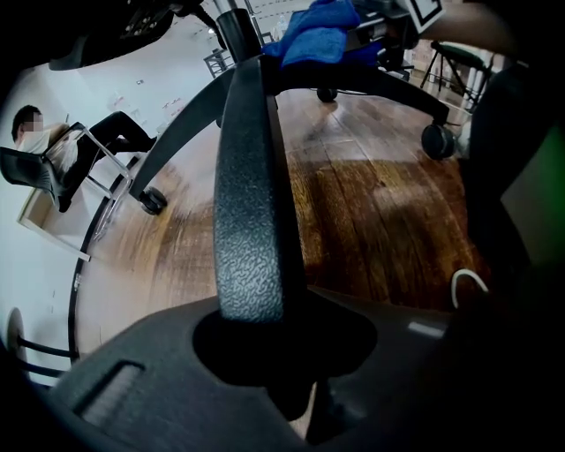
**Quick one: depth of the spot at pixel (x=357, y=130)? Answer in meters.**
0.231 meters

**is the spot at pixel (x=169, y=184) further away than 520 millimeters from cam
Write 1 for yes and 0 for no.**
0

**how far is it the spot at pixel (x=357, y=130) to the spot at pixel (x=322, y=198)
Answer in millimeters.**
210 millimeters

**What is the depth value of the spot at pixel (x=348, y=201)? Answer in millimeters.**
159 millimeters

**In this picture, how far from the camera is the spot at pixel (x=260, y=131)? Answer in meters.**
0.103 meters

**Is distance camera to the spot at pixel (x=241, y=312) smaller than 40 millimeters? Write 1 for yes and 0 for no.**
0

